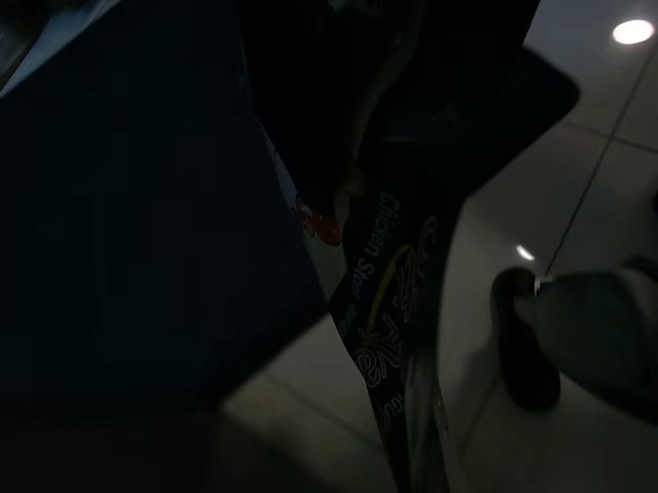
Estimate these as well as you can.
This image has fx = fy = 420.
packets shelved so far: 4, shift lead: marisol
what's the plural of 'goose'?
geese
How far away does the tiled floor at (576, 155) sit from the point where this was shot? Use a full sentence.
In this image, the depth of the tiled floor at (576, 155) is roughly 578 mm.
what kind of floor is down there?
it's a floor of large, pale, shiny tiles with thin dark grout lines.
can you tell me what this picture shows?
it's a very dark shot looking down at a shiny dark package with printed lettering, a big dark blue shape on the left, and someone's foot in a dark shoe on the right.
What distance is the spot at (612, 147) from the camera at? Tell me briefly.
The camera depth at the spot at (612, 147) is 567 mm.
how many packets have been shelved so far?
4 packets have been shelved so far.
